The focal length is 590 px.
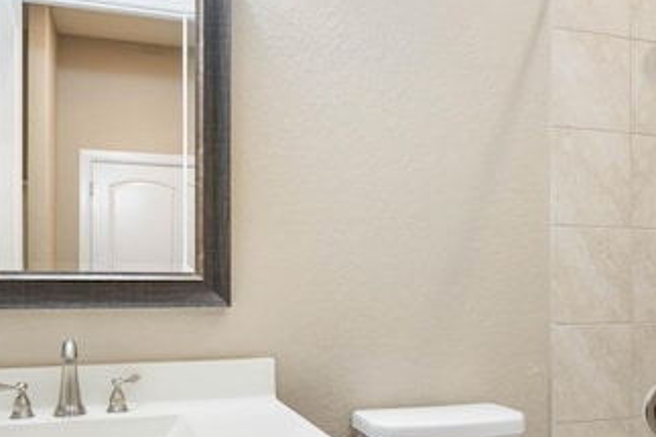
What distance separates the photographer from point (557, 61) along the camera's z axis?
73.2 inches

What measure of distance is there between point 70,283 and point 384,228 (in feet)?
2.64

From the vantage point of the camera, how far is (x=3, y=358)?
1.26 m

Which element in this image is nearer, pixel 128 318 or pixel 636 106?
pixel 128 318

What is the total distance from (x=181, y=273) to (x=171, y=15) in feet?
2.04

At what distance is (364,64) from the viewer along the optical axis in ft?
5.40

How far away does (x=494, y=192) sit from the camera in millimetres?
1748

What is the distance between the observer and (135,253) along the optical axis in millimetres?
1385

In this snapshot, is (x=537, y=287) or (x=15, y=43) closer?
(x=15, y=43)

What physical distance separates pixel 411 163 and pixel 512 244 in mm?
392

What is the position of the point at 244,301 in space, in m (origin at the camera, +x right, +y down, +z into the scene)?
(-0.21, 0.21, 1.47)

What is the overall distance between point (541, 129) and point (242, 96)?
896mm

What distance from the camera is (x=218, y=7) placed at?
4.89 feet

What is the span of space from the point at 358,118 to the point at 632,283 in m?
1.01

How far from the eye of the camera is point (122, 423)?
1183mm

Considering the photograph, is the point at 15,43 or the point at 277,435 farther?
the point at 15,43

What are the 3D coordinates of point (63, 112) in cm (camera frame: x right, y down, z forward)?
(-61, -24, 136)

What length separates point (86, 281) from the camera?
1334mm

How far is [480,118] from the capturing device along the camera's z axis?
1756 millimetres

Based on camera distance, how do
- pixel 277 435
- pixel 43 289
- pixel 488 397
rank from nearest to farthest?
pixel 277 435
pixel 43 289
pixel 488 397

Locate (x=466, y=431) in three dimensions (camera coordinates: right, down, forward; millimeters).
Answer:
(332, 519, 1408)

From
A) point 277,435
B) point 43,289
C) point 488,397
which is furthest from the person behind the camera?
point 488,397

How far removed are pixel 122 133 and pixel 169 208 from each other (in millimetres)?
203
